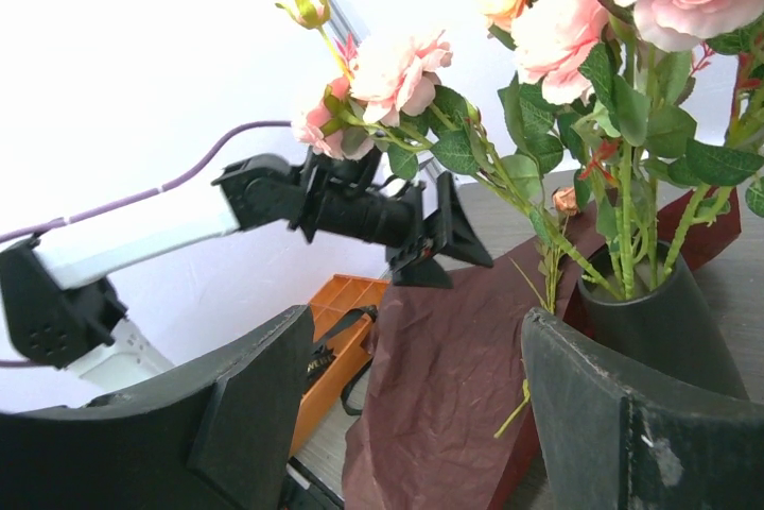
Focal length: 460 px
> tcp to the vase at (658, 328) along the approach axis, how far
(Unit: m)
About 0.077 meters, forward only.
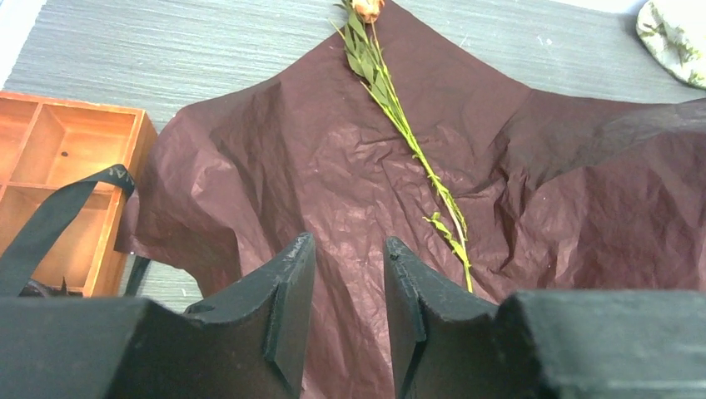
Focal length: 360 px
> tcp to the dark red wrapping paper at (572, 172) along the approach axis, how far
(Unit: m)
About 0.170 meters, forward only.
